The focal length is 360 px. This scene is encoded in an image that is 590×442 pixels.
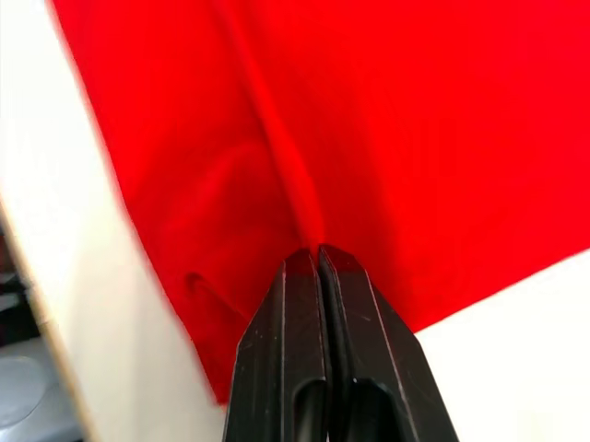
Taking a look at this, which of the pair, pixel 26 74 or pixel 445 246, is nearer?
pixel 445 246

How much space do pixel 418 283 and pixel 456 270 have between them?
12mm

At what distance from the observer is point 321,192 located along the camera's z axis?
10.5 cm

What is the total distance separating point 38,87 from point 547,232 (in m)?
0.218

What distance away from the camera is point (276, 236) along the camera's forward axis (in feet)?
0.336

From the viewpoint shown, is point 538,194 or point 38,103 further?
point 38,103

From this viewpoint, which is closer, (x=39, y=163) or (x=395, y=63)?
(x=395, y=63)

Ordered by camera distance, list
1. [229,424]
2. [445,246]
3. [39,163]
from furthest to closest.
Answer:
[39,163], [445,246], [229,424]

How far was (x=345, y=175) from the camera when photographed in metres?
0.106

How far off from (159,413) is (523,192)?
0.134m

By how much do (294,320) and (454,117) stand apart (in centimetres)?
8.8

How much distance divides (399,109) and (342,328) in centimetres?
7.8

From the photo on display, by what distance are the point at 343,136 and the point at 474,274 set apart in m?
0.056

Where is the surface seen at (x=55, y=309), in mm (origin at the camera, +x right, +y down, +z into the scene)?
(-94, 36, 140)

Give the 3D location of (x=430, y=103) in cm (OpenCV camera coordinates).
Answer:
(4.3, -3.7, 11.5)

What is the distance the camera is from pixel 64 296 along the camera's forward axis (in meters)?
0.139

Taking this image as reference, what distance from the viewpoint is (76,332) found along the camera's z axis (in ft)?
0.439

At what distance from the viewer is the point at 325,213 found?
0.104 m

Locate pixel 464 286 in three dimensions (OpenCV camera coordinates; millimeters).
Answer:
(49, 20, 104)

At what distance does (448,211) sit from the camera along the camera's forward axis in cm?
10.6

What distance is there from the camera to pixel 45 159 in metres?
0.158

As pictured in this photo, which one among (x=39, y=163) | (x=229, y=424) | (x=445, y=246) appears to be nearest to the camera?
(x=229, y=424)

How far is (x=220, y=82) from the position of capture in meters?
0.117
